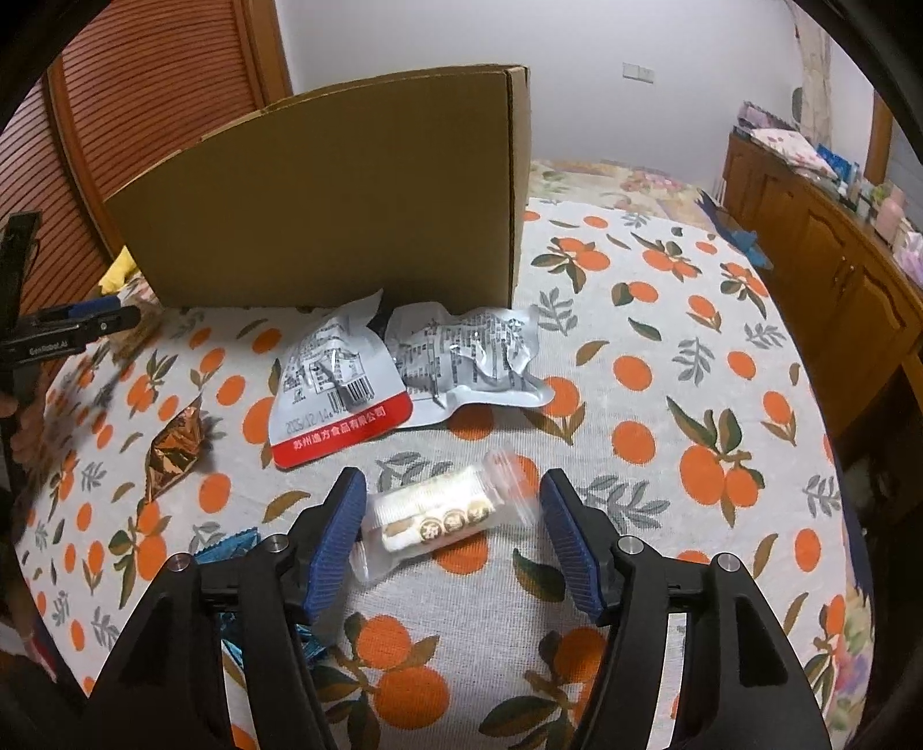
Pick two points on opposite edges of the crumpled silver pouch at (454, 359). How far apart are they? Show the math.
Real size ~ 6.2 cm
Endpoints: (396, 369), (538, 345)
Size in the image = sqrt((538 - 396)**2 + (369 - 345)**2) = 144 px
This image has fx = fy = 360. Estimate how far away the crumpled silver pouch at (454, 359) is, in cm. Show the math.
Distance = focal length * real size / size in the image = 360 * 6.2 / 144 = 15.5 cm
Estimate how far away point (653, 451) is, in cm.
13.0
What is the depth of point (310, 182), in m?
0.133
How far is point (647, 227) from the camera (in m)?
0.244
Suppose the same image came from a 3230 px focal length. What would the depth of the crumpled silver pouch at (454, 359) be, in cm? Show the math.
Distance = focal length * real size / size in the image = 3230 * 6.2 / 144 = 139.1 cm
